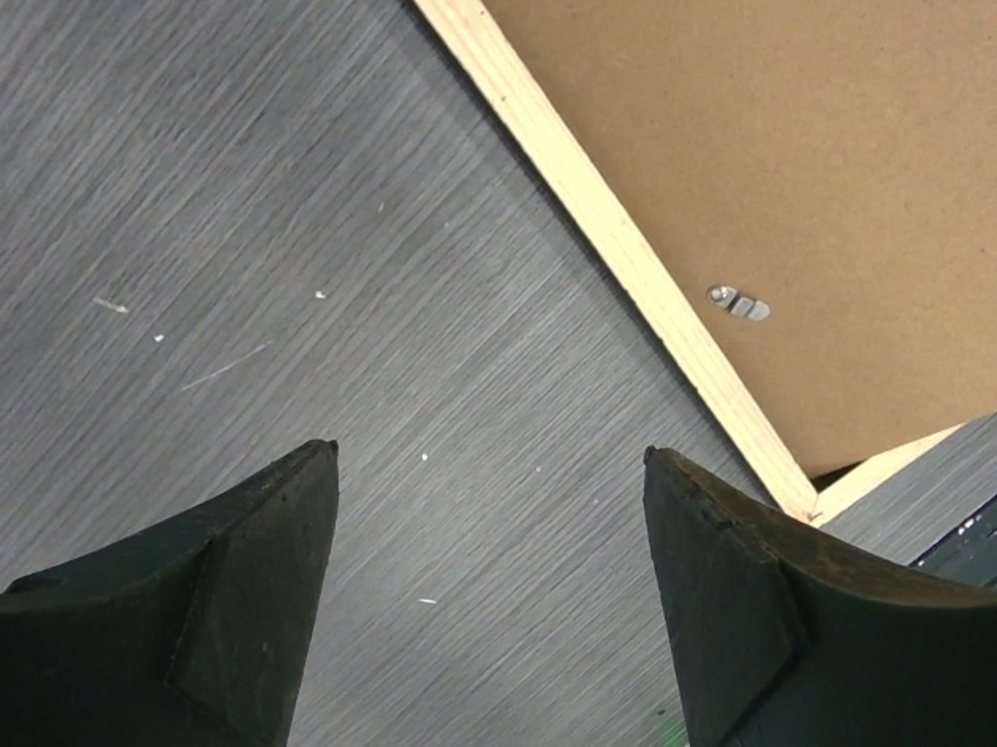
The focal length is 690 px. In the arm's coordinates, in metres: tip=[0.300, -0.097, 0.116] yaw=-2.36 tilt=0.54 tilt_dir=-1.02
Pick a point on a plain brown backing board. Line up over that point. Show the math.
Plain brown backing board: pixel (879, 152)
Going straight down, the gripper lands at: (452, 325)
Error right in the image ≈ 0.144 m
Error up in the image ≈ 0.060 m
Image right, in the arm's axes = (cos(yaw), sin(yaw)) = (cos(-2.36), sin(-2.36)) = (-0.710, -0.704)
Image up, in the arm's axes = (-sin(yaw), cos(yaw)) = (0.704, -0.710)
Move = error right × image right + error up × image up = 0.144 × (-0.710, -0.704) + 0.060 × (0.704, -0.710) = (-0.060, -0.144) m
Goal = tip + move = (0.300, -0.097) + (-0.060, -0.144) = (0.240, -0.241) m
Distance to move = √((-0.060)² + (-0.144)²) = 0.156 m
Lined up to begin with (within 0.02 m)? 0.156 ≥ 0.02, so no
